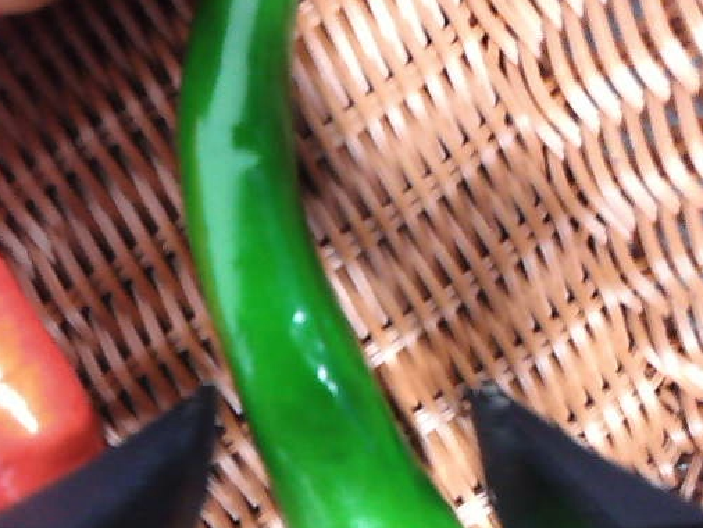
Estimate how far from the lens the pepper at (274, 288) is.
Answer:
4.3 inches
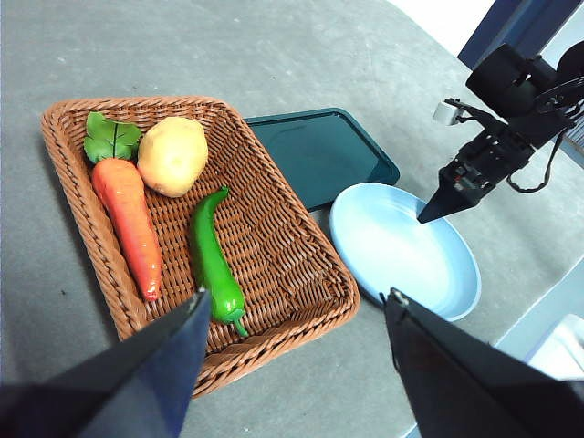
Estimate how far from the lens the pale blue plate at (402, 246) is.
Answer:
20.7 inches
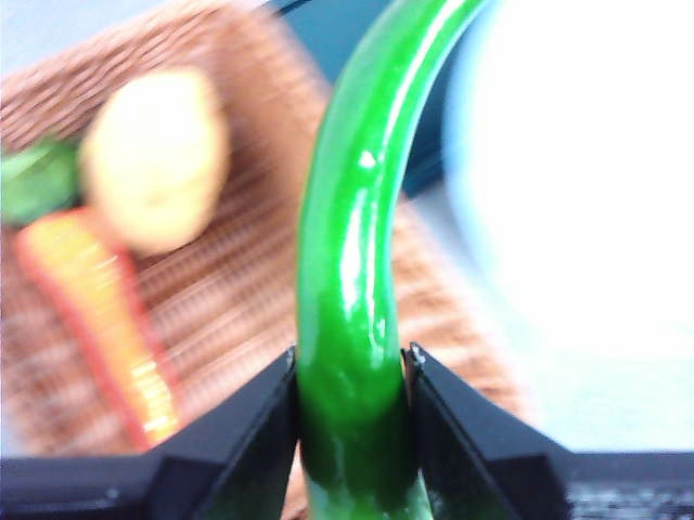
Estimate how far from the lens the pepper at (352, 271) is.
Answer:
3.7 inches
